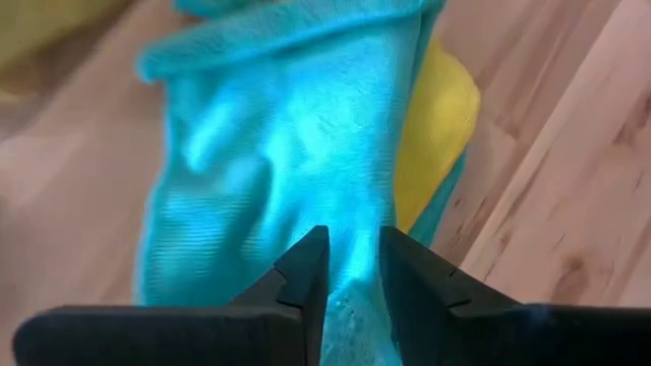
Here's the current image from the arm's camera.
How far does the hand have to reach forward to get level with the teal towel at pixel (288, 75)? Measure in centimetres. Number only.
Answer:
8
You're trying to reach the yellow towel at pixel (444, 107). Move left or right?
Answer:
right
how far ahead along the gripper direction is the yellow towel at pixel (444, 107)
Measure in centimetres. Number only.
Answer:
9
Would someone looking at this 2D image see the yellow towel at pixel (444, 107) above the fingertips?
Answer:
yes
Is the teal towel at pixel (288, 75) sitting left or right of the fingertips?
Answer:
left
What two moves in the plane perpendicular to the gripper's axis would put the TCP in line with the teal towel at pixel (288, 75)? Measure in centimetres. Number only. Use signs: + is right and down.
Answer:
[-3, -5]
